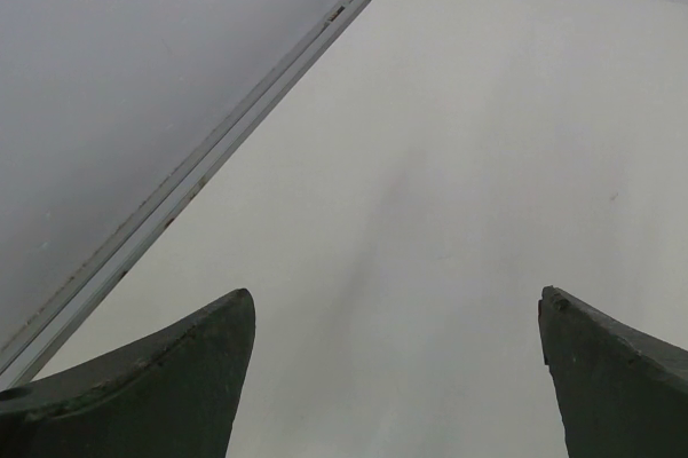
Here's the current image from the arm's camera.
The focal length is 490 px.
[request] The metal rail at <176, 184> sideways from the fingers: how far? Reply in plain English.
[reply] 15.7 cm to the left.
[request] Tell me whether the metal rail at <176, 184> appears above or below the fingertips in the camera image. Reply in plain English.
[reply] In the camera image, the metal rail at <176, 184> is above the fingertips.
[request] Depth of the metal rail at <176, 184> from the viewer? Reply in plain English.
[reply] The metal rail at <176, 184> sits about 34.8 cm away.
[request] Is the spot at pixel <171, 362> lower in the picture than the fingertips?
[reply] Yes.
